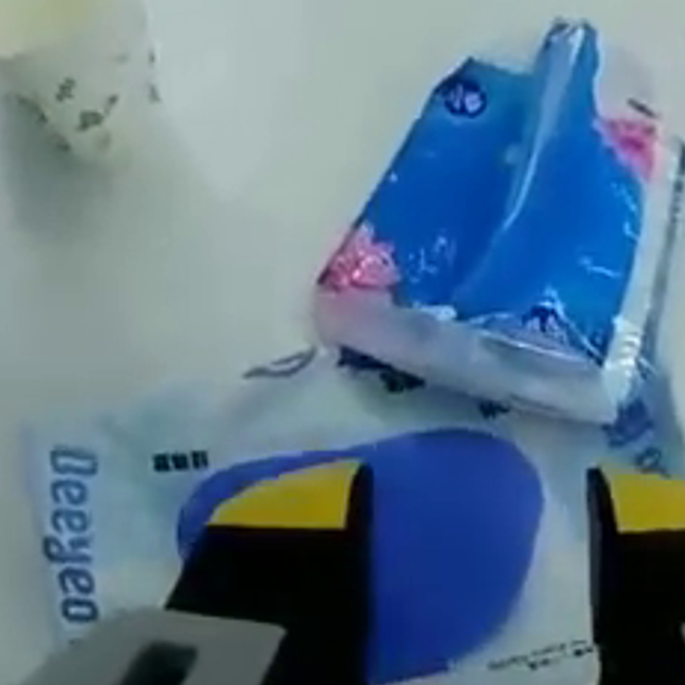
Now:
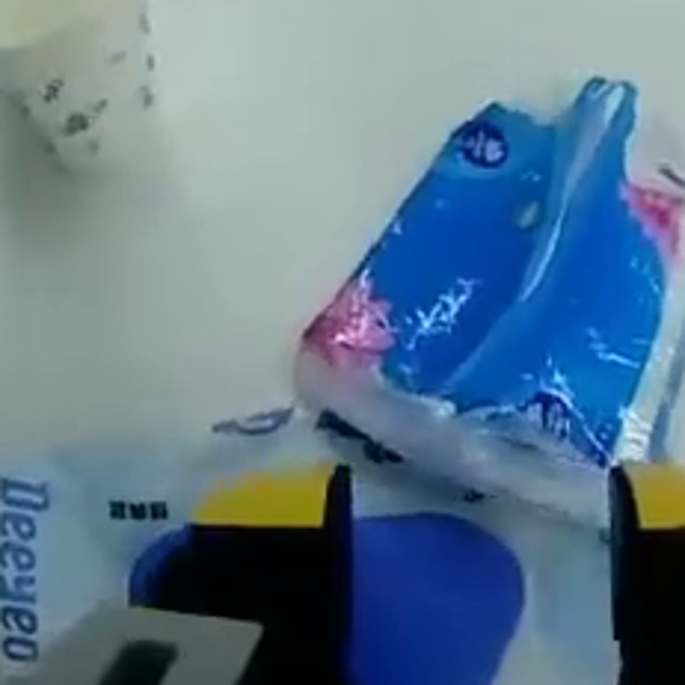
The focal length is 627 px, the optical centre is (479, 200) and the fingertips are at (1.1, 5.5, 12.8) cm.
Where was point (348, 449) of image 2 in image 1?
[369, 382]
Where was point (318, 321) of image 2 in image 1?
[329, 267]
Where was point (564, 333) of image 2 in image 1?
[554, 253]
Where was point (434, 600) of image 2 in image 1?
[456, 513]
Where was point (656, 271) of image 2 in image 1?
[633, 192]
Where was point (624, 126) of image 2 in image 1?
[589, 64]
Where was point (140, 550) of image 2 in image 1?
[184, 499]
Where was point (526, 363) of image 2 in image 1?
[520, 280]
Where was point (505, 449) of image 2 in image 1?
[510, 353]
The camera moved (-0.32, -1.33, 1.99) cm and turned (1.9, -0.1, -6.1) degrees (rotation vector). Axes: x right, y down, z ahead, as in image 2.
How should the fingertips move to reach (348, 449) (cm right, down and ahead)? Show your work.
Match in image 1: (369, 382)
Lens distortion: too large to triangulate
Depth by eye: about 17.1 cm
Right of the camera: about -3.8 cm
Down from the camera: about 7.3 cm
Offset = (right, down, depth) - fingertips = (-3.8, 7.3, 17.1) - (1.1, 5.5, 12.8) = (-4.9, 1.8, 4.3) cm
Would closing now pinch that exact spot? no
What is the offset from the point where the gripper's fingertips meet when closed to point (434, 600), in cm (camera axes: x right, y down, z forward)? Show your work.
Match in image 1: (456, 513)
Lens distortion: too large to triangulate
Depth by eye: about 14.2 cm
Right of the camera: about -1.2 cm
Down from the camera: about 10.7 cm
Offset = (right, down, depth) - fingertips = (-1.2, 10.7, 14.2) - (1.1, 5.5, 12.8) = (-2.3, 5.2, 1.4) cm
Would closing now pinch that exact spot? no
